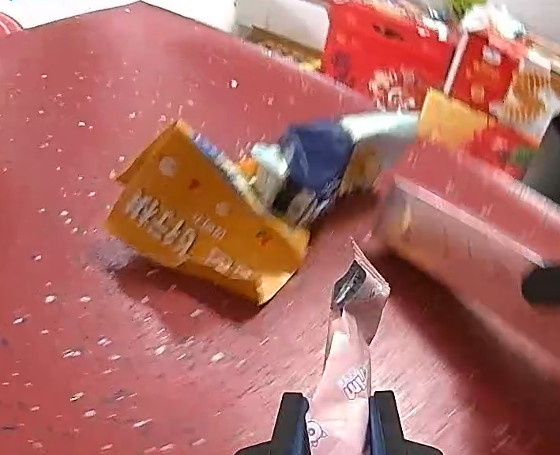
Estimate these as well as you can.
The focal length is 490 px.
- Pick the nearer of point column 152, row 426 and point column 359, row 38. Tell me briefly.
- Point column 152, row 426, I think.
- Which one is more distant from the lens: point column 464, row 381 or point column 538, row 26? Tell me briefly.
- That's point column 538, row 26.
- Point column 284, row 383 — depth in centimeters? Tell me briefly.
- Maybe 19.4 cm.
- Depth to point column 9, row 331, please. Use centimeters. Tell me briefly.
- It's 19.3 cm away.
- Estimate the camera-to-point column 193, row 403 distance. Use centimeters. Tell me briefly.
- Its depth is about 18.2 cm.
